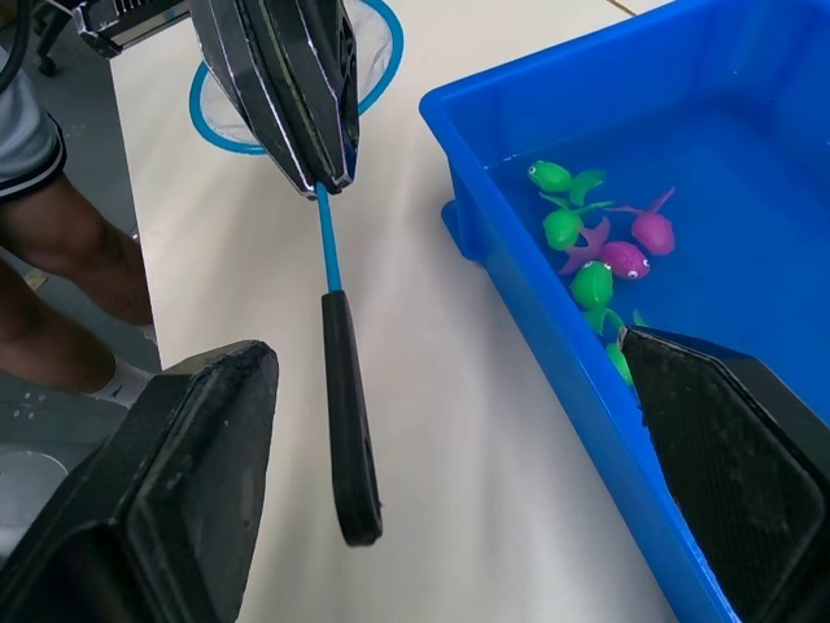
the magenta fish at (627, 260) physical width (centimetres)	2
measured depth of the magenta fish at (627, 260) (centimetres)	23
